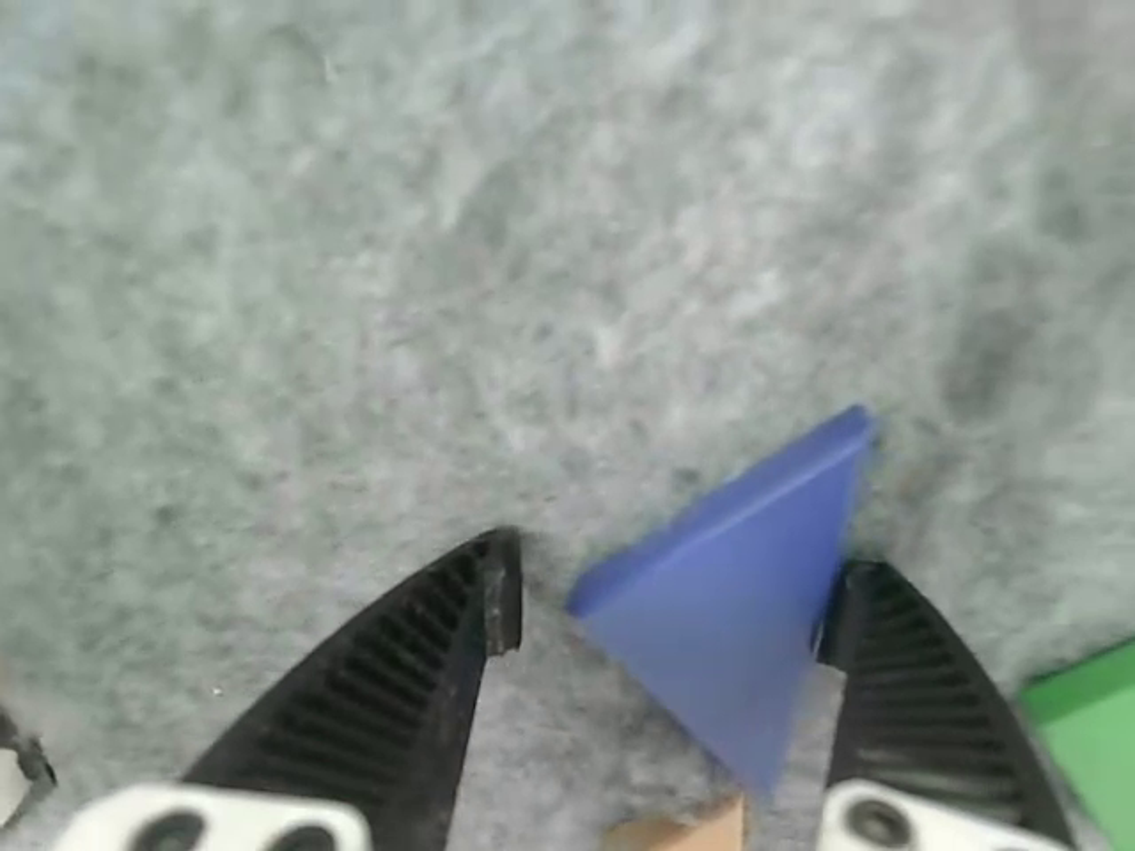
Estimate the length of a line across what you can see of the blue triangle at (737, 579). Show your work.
True size ≈ 3.0 cm
Edges: (631, 549), (826, 605)
Size in pixels = √((826 - 631)² + (605 - 549)²) = 203 px
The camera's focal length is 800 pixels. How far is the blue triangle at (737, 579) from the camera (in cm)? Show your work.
Distance from the camera = focal length · true size / size in pixels = 800 · 3.0 / 203 = 11.8 cm
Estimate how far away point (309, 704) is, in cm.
8.8
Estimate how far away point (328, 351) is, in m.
0.114
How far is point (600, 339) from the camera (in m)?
0.110
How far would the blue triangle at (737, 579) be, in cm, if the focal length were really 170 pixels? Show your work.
Distance from the camera = focal length · true size / size in pixels = 170 · 3.0 / 203 = 2.5 cm
